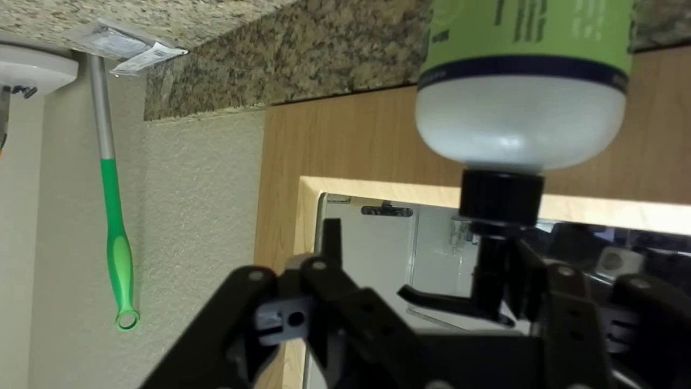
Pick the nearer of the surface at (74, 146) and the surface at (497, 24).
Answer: the surface at (497, 24)
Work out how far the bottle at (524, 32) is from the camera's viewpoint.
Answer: approx. 11.1 centimeters
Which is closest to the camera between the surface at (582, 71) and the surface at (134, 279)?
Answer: the surface at (582, 71)
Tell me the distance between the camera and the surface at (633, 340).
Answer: approx. 11.5 centimeters
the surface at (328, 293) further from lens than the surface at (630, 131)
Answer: no
